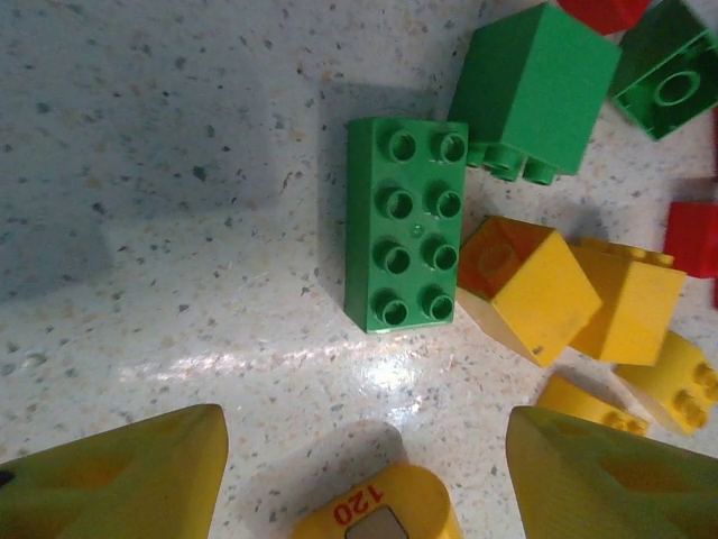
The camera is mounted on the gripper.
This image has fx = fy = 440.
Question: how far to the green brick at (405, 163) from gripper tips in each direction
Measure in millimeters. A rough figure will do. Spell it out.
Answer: eleven millimetres right, forty-four millimetres up and fifty-four millimetres forward

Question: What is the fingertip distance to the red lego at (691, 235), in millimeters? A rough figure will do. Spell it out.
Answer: one hundred eighty-one millimetres

